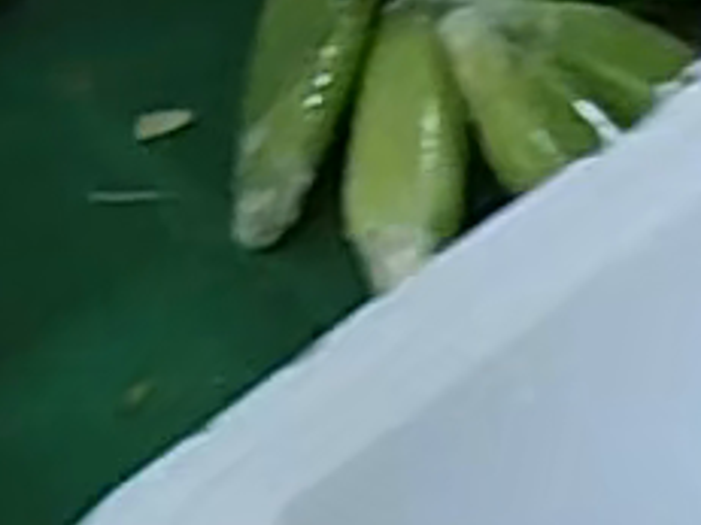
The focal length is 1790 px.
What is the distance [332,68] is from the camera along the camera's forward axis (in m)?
0.852

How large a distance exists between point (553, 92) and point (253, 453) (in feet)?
1.438

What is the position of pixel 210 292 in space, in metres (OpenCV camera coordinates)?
(-0.064, 0.014, 0.828)

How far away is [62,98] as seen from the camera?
91.7cm

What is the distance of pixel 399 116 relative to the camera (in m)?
0.835

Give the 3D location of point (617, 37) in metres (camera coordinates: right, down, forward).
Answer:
(0.125, -0.106, 0.863)

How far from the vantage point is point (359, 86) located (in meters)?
0.851

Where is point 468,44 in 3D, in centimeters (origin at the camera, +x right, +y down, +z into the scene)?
(5.5, -10.2, 84.3)

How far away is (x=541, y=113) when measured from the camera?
32.12 inches

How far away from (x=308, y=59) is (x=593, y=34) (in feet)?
0.439

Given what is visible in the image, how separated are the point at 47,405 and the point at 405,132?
0.205m

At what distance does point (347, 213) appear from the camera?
815 millimetres

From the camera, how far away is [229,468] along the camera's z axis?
1.334 feet

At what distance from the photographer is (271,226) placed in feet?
2.707

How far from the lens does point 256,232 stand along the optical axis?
82.4cm
